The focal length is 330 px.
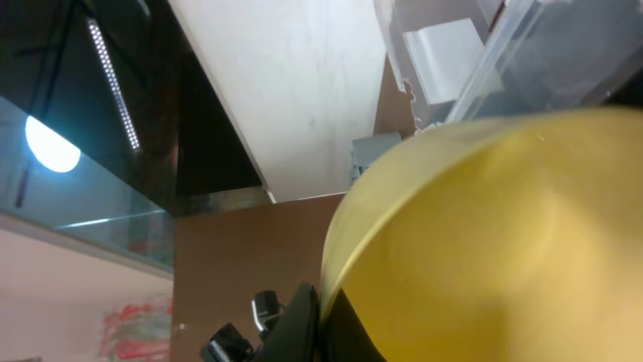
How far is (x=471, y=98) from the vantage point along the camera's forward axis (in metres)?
0.255

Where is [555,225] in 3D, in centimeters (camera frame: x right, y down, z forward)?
(10.1, 2.0, 13.8)

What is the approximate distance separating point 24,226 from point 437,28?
1.647 metres

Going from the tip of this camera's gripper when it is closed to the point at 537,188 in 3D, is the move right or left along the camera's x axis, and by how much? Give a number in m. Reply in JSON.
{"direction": "right", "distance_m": 0.090}

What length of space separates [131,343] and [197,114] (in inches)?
54.87

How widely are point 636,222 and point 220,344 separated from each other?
0.594 meters

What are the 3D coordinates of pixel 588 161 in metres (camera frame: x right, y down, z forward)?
(0.095, -0.006, 0.114)

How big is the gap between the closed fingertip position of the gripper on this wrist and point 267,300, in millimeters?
543

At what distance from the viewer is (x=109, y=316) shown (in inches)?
67.60

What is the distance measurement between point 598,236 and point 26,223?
5.599ft

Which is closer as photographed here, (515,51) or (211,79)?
(515,51)

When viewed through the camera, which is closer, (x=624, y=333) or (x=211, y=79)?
(x=624, y=333)

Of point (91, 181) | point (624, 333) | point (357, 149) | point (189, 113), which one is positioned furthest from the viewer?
point (91, 181)

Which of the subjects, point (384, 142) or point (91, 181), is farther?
point (91, 181)

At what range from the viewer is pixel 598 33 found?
0.202 m

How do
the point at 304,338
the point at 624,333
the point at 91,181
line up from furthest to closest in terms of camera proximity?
1. the point at 91,181
2. the point at 624,333
3. the point at 304,338

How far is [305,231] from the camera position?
1146 mm

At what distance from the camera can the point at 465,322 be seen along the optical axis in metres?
0.153

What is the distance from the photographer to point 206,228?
1087 mm

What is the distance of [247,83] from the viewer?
0.708m

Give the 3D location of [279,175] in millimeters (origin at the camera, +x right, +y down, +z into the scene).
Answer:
(-130, -15, 1096)

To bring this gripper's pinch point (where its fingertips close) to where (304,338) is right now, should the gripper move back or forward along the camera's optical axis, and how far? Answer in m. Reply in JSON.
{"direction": "back", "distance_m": 0.032}

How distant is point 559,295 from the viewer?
0.141 meters

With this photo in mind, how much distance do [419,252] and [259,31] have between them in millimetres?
563

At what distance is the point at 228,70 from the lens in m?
0.672

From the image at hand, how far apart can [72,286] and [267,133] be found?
1338 millimetres

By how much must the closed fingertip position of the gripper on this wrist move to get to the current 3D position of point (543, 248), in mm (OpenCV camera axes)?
(100, -4, 49)
